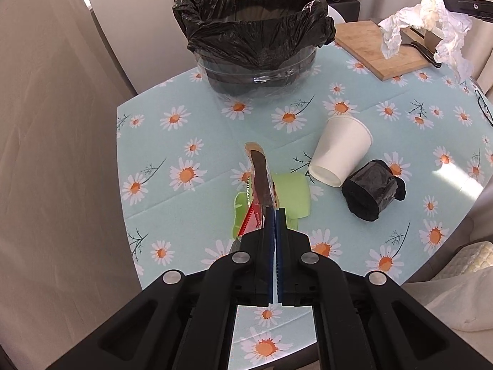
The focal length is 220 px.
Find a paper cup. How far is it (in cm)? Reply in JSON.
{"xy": [345, 141], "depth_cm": 29.4}
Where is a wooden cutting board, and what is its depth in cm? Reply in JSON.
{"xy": [359, 38], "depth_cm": 50.7}
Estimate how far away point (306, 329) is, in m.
0.223
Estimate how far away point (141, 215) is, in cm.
30.8
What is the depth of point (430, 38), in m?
0.464
